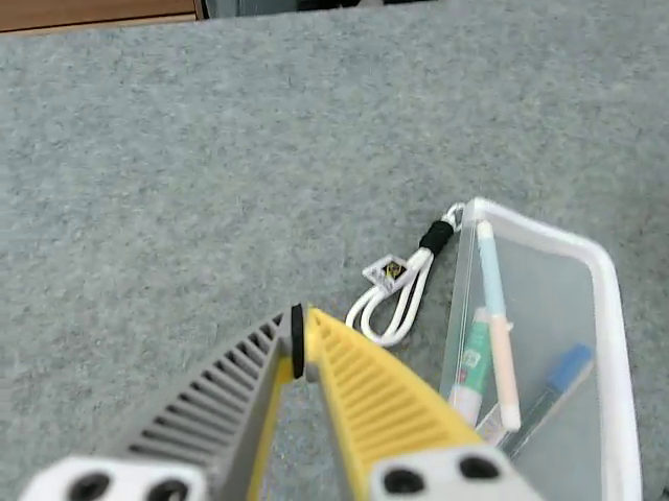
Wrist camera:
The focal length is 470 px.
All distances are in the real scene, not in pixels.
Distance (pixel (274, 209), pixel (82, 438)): 0.18 m
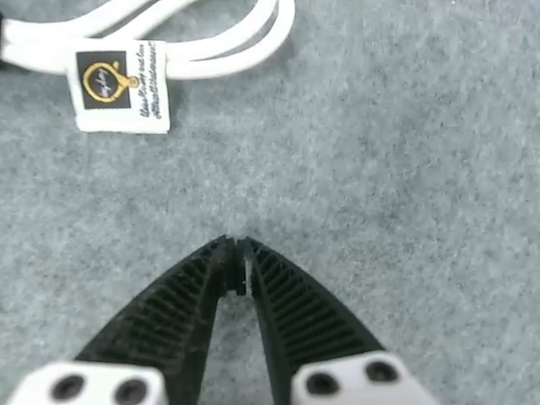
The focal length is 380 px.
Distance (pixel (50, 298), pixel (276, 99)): 0.11 m
